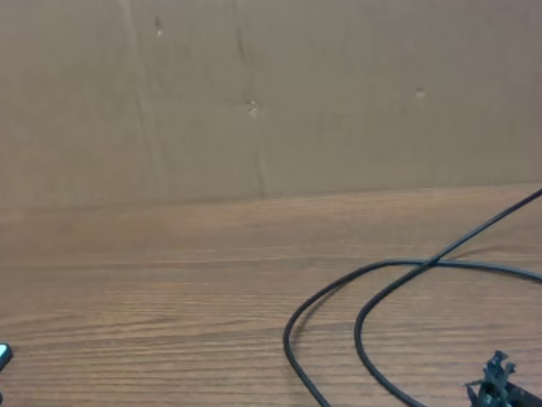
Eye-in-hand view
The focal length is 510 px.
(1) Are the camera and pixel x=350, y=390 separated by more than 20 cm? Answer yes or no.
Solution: yes
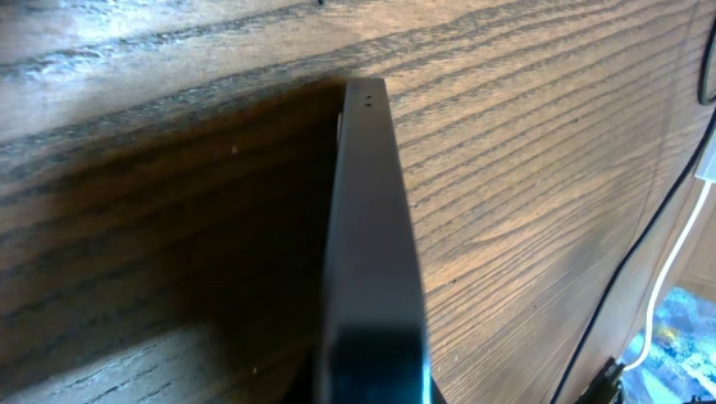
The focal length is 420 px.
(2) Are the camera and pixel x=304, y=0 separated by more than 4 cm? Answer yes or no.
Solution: yes
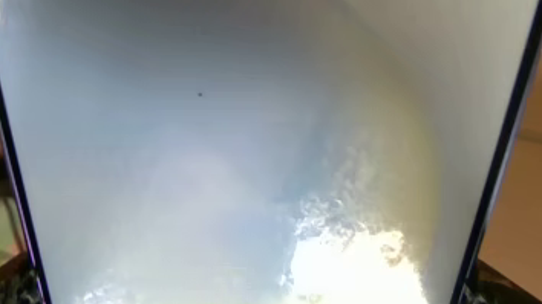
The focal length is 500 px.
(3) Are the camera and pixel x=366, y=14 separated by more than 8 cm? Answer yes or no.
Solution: no
